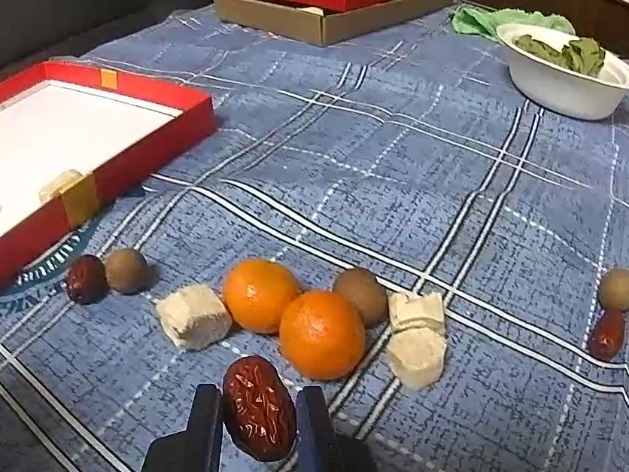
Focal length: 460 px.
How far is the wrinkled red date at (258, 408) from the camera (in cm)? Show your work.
Actual size ≈ 3.0 cm
Edges: (255, 355), (263, 462)
Size in the image = sqrt((263 - 255)^2 + (462 - 355)^2) = 107 px
Distance from the camera = focal length * actual size / size in the image = 460 * 3.0 / 107 = 12.9 cm
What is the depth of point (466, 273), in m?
0.216
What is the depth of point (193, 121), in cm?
31.8
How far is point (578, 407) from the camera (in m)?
0.158
